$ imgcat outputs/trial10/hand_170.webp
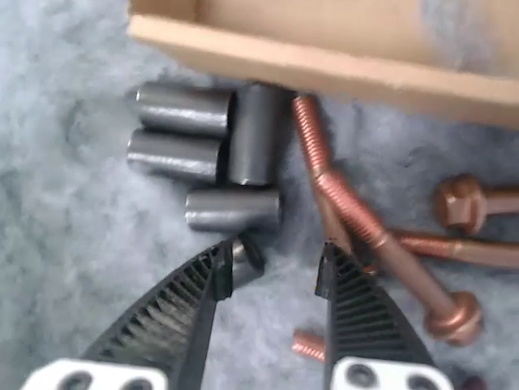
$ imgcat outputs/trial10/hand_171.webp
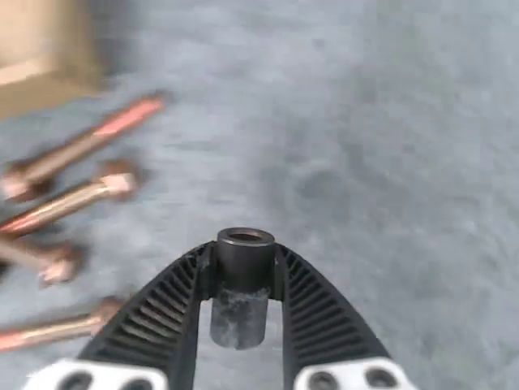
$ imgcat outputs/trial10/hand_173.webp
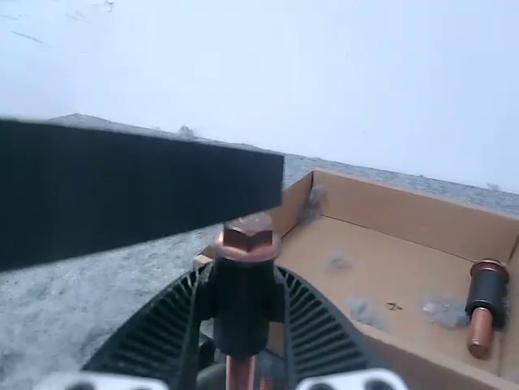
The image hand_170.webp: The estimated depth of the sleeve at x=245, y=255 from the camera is 13.9 cm.
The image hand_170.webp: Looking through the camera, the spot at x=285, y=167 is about 14.8 cm away.
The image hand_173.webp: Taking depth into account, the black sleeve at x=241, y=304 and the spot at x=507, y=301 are 17.4 cm apart.
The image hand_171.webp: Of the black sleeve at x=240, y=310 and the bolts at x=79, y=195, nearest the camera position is the black sleeve.
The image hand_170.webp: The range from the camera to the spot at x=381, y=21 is 14.0 cm.
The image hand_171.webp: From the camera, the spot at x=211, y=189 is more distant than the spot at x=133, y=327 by 8.3 cm.
